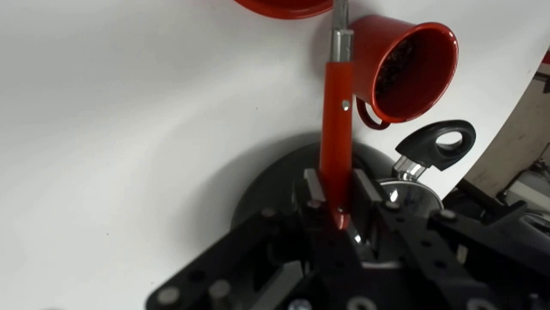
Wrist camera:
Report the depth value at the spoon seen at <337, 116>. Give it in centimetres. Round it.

16

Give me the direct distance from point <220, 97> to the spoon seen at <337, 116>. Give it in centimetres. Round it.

18

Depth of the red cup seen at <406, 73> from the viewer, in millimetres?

321

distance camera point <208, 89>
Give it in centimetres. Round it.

30

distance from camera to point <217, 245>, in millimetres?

103

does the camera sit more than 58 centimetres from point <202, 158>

no

